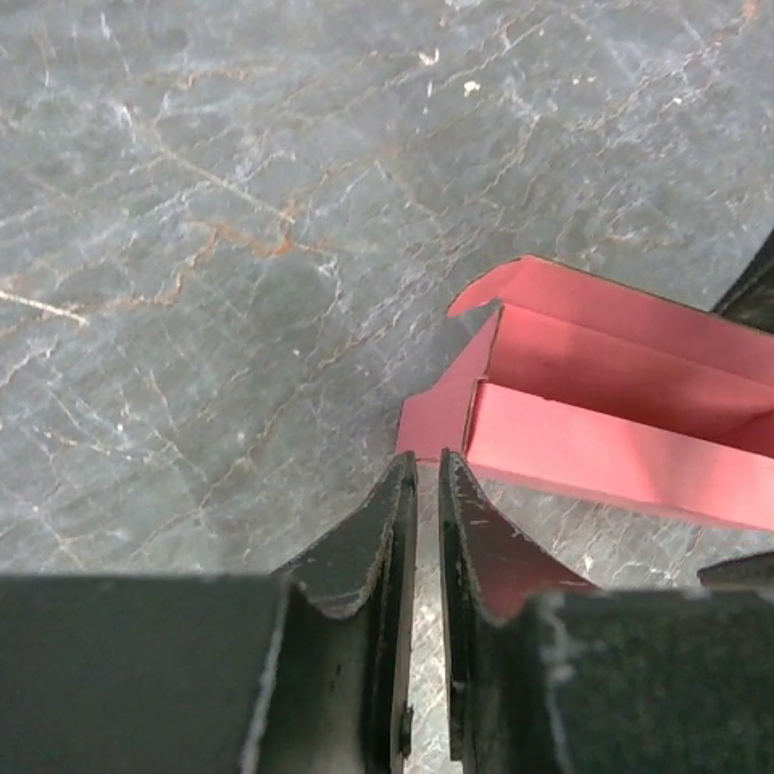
you're the gripper. is the paper box near (599, 391) less than 0.17 m from your fingertips? yes
